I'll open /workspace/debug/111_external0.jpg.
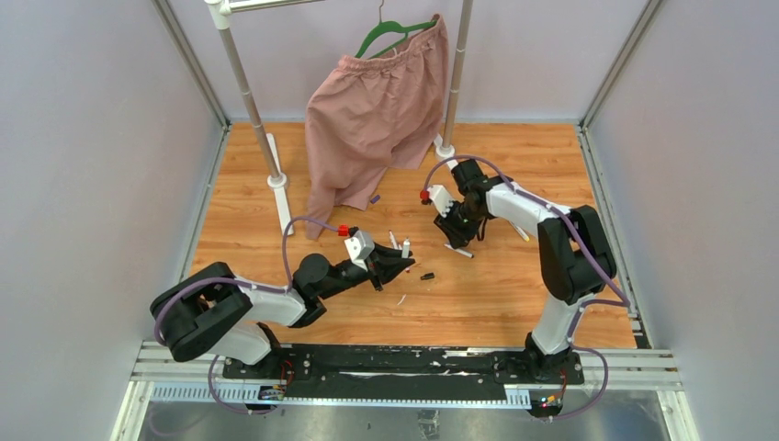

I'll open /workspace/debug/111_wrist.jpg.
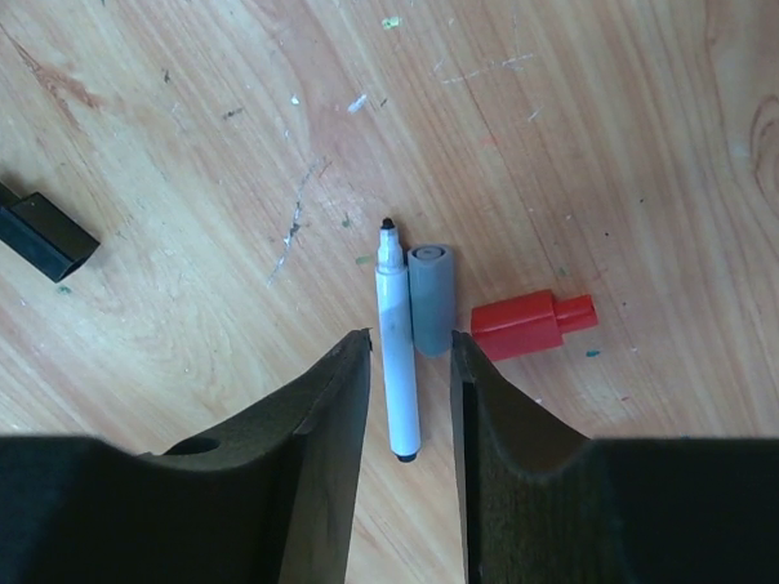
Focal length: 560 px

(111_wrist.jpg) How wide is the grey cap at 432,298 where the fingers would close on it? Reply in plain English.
Approximately 13 millimetres.

